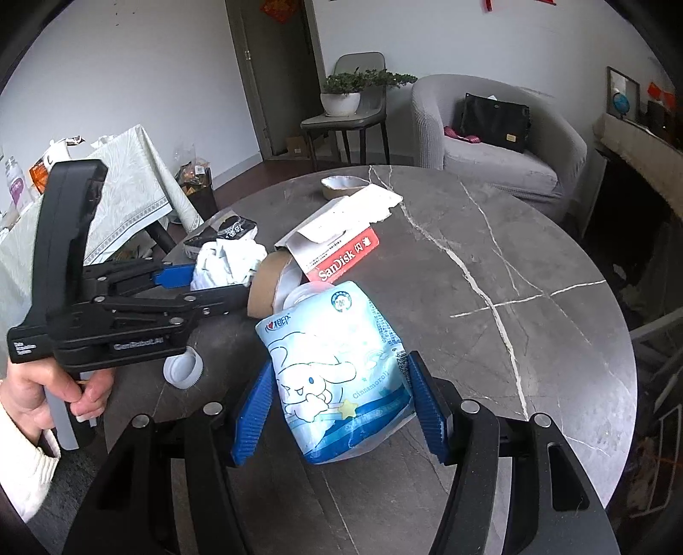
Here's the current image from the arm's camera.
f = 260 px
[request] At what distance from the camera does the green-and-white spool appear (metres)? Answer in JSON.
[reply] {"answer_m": null}
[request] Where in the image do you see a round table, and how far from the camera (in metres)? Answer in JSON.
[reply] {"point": [534, 239], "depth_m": 0.20}
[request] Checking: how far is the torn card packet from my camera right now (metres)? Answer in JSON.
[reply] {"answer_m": 0.21}
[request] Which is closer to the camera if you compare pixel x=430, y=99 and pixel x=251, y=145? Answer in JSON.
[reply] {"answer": "pixel x=430, y=99"}
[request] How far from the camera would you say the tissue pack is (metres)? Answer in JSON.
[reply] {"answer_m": 0.11}
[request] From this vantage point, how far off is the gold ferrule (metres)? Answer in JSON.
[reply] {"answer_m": null}
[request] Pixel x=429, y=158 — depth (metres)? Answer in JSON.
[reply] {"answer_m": 0.81}
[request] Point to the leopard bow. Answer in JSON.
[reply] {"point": null}
